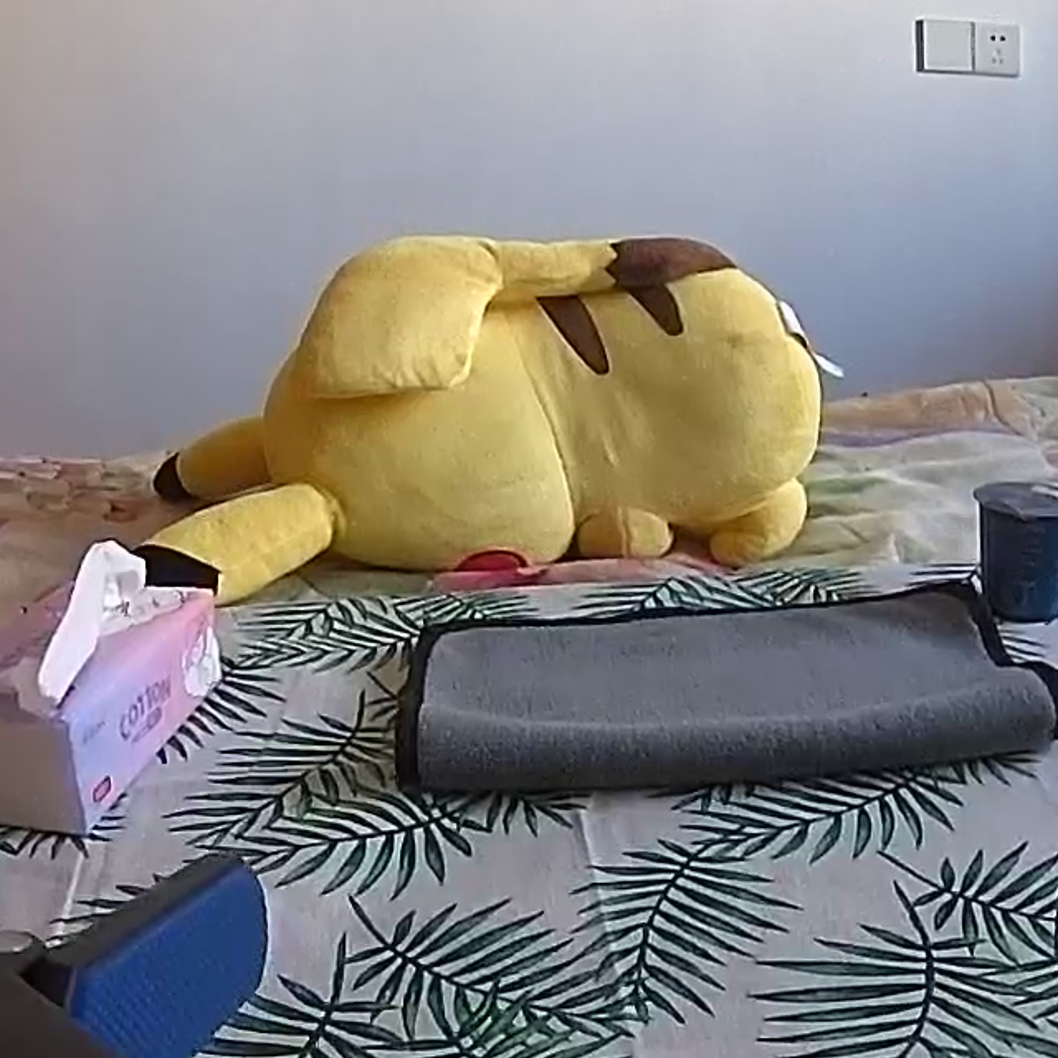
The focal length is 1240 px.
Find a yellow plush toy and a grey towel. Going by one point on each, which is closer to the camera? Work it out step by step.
Yellow plush toy: pixel (534, 400), depth: about 79.9 cm
Grey towel: pixel (910, 676), depth: about 57.1 cm
Comparison: 57.1 < 79.9
Closer to the camera: grey towel
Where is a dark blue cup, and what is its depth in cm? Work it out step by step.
Pixel: (1030, 519)
Edge pixels: (1032, 481), (1032, 620)
Size in the image = 620 - 481 = 139 px
Physical size: about 7.8 cm
Distance from the camera = focal length * physical size / size in the image = 1240 * 7.8 / 139 = 69.6 cm
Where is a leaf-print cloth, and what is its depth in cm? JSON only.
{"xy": [736, 991], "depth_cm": 37.5}
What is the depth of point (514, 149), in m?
1.699
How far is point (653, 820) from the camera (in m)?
0.475
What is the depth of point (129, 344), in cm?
170.9
